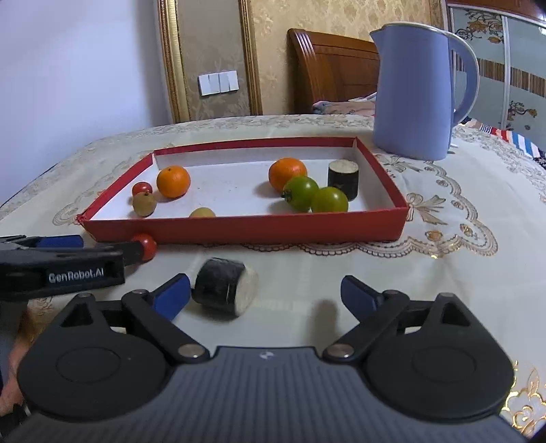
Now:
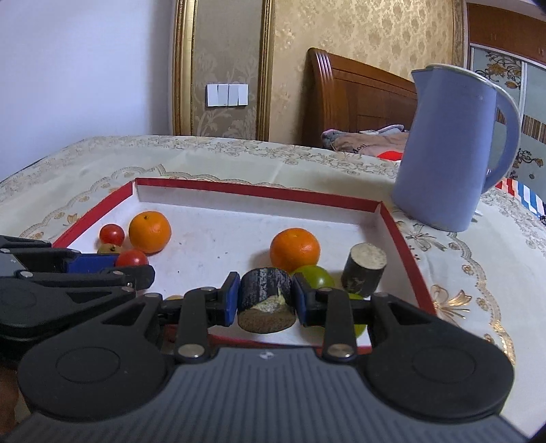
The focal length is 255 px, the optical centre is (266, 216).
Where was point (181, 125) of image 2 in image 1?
[180, 115]
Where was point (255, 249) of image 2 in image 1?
[259, 182]
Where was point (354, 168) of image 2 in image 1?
[339, 124]
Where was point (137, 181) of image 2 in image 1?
[155, 152]
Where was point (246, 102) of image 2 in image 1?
[237, 87]
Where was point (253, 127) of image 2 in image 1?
[247, 108]
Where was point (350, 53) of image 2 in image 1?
[329, 28]
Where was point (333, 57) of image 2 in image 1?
[312, 34]
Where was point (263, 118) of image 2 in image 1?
[255, 99]
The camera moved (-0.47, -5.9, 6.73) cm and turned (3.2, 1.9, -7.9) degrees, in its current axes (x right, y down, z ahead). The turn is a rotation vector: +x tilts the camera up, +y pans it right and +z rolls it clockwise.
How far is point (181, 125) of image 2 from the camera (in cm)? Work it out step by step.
Same point in image 1: (180, 115)
Lens distortion: too large to triangulate
Depth by eye ≈ 87.0 cm
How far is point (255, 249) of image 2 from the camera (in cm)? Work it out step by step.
Same point in image 1: (259, 182)
Lens distortion: small
With the camera's turn undone = (259, 182) rotated by (-3.2, -1.9, 7.9) degrees = (254, 195)
Parallax in y = 195 − 249 = -54 px
Pixels from centre = 195 − 216 = -21 px
Depth = (focal length × move down − pixels from centre × move ahead) ÷ parallax = (255 × (-5.9) − (-21) × 6.73) ÷ (-54) = (-1504.5 − (-141.33)) ÷ (-54) = -1363.17 ÷ (-54) = 25.2 cm
